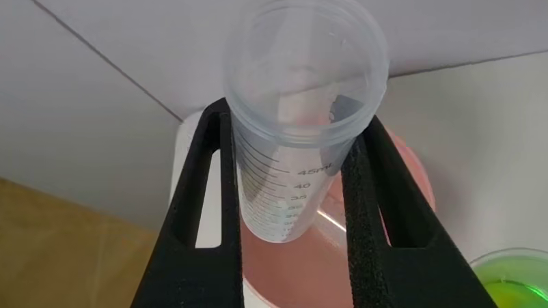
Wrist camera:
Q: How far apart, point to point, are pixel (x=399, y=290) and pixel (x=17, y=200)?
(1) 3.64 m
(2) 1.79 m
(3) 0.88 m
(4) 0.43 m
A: 2
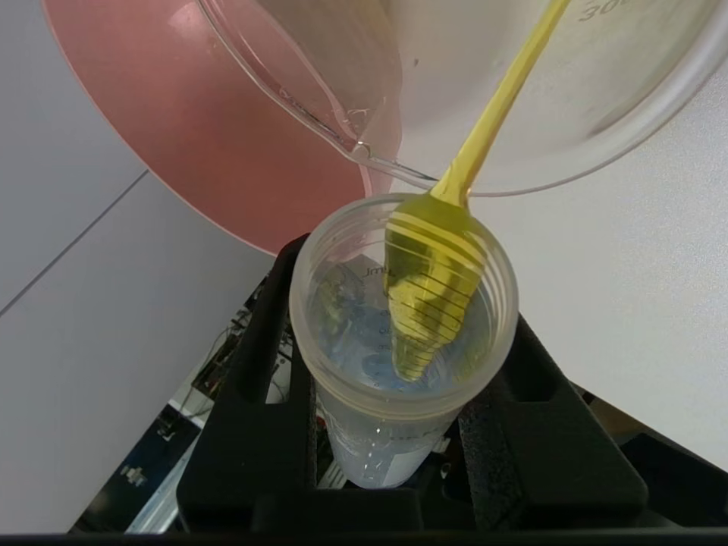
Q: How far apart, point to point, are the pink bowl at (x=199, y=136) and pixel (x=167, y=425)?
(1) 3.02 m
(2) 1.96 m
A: 1
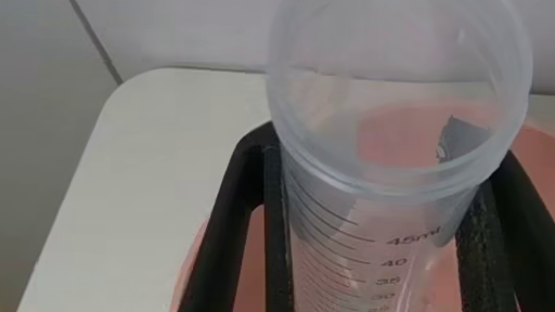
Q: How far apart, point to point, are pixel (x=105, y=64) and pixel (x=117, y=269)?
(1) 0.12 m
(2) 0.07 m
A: 1
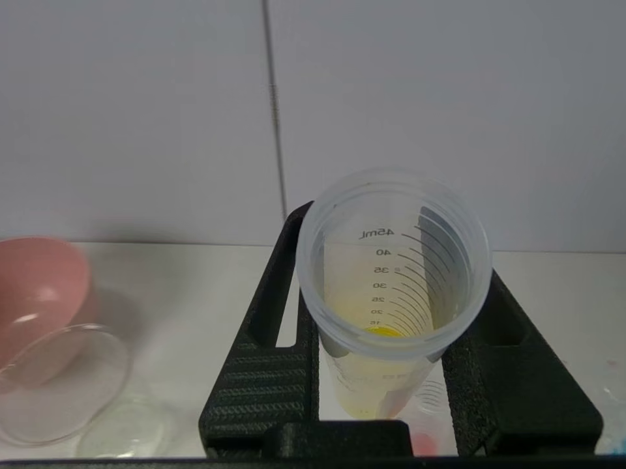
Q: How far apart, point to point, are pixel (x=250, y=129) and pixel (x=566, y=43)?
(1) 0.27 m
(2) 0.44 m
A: 1
